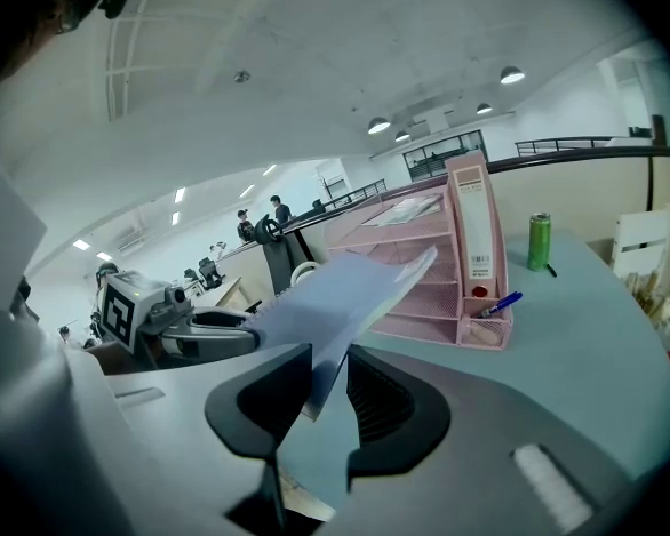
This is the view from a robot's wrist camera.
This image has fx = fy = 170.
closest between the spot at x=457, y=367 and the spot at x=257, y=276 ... The spot at x=457, y=367
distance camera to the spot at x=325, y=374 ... 0.3 feet
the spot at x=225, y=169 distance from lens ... 7.4 feet
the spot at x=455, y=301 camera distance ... 1.0 feet
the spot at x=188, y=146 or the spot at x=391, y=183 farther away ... The spot at x=391, y=183
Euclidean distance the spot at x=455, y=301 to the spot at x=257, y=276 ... 5.3 feet
